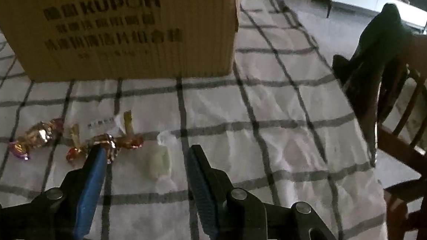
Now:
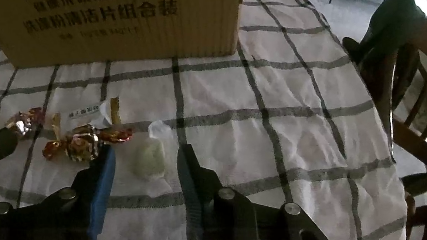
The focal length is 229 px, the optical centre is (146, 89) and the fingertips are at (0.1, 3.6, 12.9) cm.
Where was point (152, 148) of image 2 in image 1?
[160, 154]
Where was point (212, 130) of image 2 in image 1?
[210, 139]
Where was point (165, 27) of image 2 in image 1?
[171, 51]
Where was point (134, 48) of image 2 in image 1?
[143, 68]
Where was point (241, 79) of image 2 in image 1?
[236, 96]
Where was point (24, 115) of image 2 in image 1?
[45, 125]
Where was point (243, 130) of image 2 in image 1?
[236, 140]
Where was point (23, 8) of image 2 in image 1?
[45, 29]
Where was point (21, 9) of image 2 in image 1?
[43, 29]
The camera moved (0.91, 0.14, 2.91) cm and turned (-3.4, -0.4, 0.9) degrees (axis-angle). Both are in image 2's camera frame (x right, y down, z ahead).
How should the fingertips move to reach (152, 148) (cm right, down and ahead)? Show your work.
Match in image 1: (160, 154)
Lens distortion: too large to triangulate
Estimated depth ≈ 14.2 cm
Right of the camera = (x − centre x) × depth / focal length = (152 − 146) × 14.2 / 229 = 0.4 cm
Down from the camera = (y − centre y) × depth / focal length = (148 − 89) × 14.2 / 229 = 3.7 cm
Offset = (right, down, depth) − fingertips = (0.4, 3.7, 14.2) − (0.1, 3.6, 12.9) = (0.3, 0.1, 1.3) cm
Would closing now pinch that exact spot? maybe
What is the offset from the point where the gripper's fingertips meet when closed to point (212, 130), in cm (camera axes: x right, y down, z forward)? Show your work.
Match in image 1: (210, 139)
Lens distortion: small
Corrected for the turn = (210, 139) rotated by (3.4, 0.4, -0.9) degrees = (212, 124)
Disparity in y = 124 − 130 = -6 px, too small to triangulate
Estimated depth ≈ 14.8 cm
Right of the camera ≈ 4.5 cm
Down from the camera ≈ 2.8 cm
Offset = (right, down, depth) − fingertips = (4.5, 2.8, 14.8) − (0.1, 3.6, 12.9) = (4.4, -0.8, 1.9) cm
Would closing now pinch that exact spot? no
